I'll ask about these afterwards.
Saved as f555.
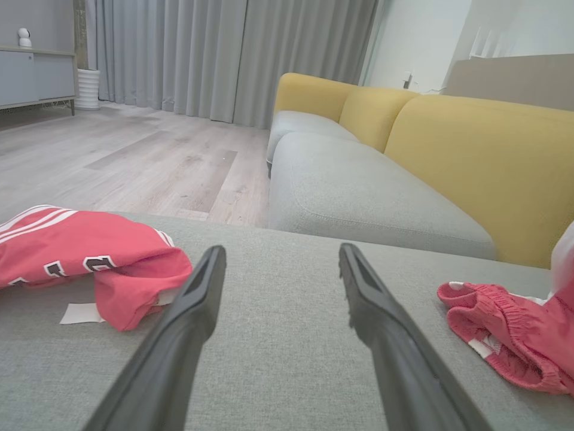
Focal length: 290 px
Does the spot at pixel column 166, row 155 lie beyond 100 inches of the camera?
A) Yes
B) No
B
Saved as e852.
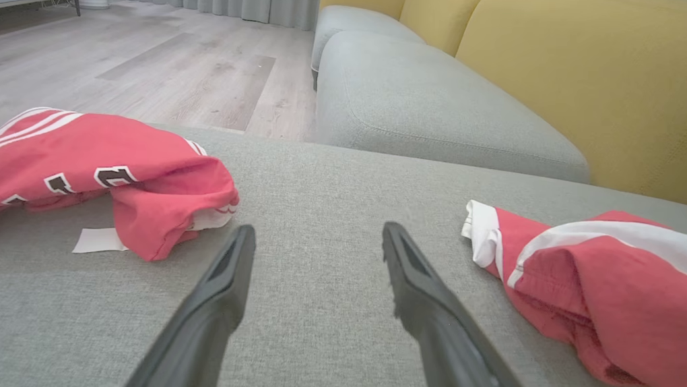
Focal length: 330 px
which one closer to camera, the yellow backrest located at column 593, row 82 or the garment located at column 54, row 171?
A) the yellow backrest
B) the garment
B
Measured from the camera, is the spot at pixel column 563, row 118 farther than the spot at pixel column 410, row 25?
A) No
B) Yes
A
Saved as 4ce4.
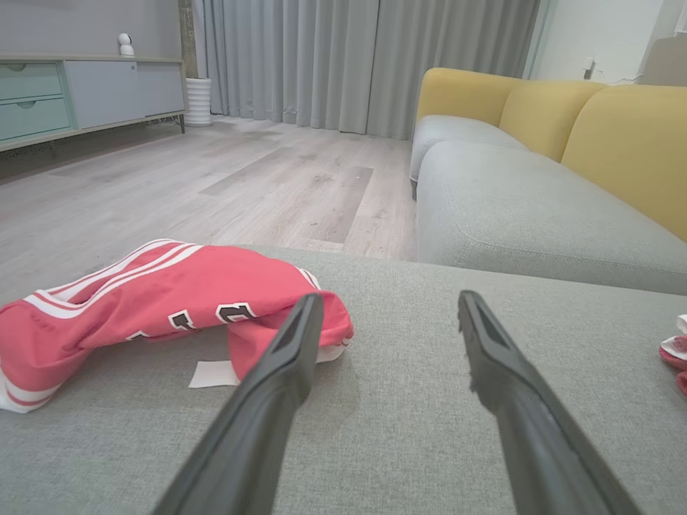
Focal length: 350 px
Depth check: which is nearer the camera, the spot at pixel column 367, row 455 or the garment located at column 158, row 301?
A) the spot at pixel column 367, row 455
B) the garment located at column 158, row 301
A
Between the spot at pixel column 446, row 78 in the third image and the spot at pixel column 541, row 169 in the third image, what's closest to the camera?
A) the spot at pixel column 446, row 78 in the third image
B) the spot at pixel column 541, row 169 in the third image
B
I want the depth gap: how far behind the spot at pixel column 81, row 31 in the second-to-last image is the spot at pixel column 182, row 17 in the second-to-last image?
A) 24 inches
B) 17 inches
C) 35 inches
C
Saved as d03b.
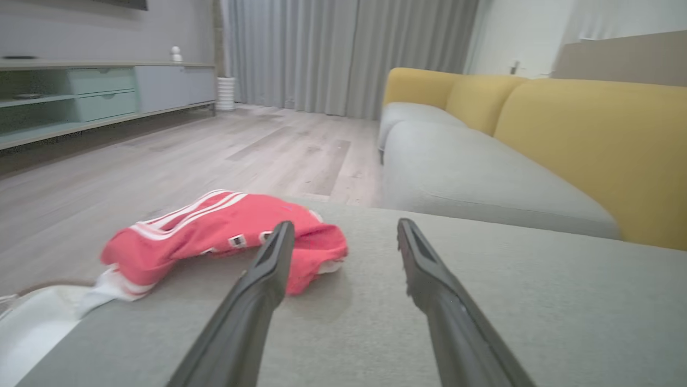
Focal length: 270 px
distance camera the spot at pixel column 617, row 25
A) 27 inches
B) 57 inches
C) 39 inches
B
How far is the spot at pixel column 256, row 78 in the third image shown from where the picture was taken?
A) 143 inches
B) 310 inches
A
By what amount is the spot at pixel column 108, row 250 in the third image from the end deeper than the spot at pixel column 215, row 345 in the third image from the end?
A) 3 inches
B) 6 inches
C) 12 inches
B
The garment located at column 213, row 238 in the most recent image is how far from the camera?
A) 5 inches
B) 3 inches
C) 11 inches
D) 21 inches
C
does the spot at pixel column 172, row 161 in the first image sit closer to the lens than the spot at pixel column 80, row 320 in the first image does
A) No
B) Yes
A
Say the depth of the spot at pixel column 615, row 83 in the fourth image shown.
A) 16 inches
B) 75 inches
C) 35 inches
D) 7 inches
C
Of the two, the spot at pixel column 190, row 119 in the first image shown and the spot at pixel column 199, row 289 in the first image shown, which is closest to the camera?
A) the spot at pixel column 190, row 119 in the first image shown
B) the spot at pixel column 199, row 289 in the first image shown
B
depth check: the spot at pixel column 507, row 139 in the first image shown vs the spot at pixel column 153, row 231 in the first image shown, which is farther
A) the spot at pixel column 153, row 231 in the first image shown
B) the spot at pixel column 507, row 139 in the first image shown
B
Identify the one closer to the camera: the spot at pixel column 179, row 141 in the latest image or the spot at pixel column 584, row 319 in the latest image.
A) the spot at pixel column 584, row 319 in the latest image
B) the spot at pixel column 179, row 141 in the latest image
A
